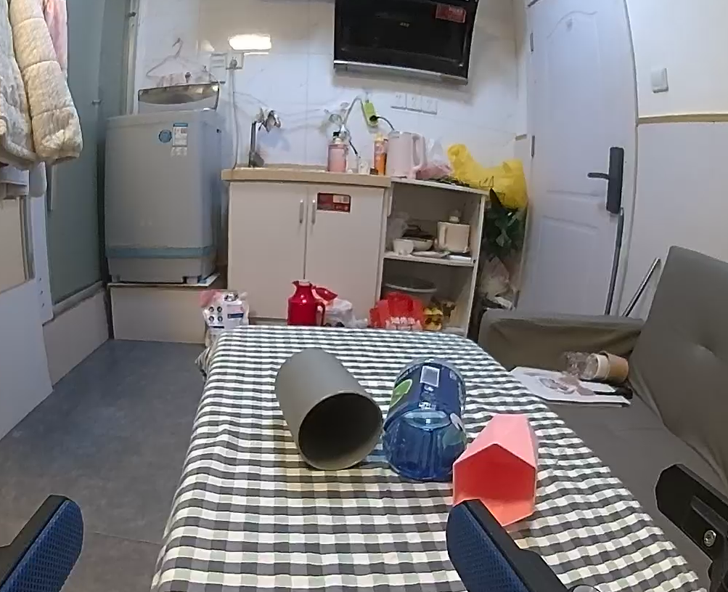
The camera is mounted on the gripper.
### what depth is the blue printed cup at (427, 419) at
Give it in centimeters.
The depth is 32.3 centimeters.

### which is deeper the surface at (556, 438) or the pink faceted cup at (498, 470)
The surface at (556, 438), I'd say.

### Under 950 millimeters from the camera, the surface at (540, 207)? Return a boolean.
False

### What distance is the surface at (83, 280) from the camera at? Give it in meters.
The depth is 1.659 meters.

